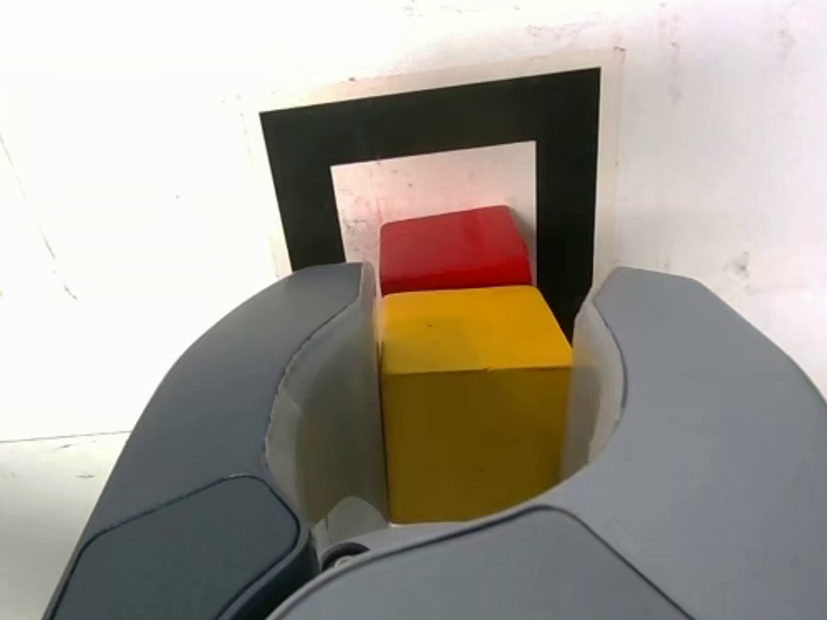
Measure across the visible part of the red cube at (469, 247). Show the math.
Actual span ≈ 4.0 cm
Edge pixels: (380, 254), (527, 244)
Span in pixels = √((527 − 380)² + (254 − 244)²) = 147 px
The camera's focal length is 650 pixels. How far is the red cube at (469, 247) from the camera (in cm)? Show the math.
Depth = focal length × actual span ÷ span in pixels = 650 × 4.0 ÷ 147 = 17.7 cm
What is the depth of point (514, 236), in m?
0.18
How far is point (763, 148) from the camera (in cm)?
19.0
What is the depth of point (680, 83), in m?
0.18
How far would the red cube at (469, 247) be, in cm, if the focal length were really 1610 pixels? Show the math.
Depth = focal length × actual span ÷ span in pixels = 1610 × 4.0 ÷ 147 = 43.8 cm
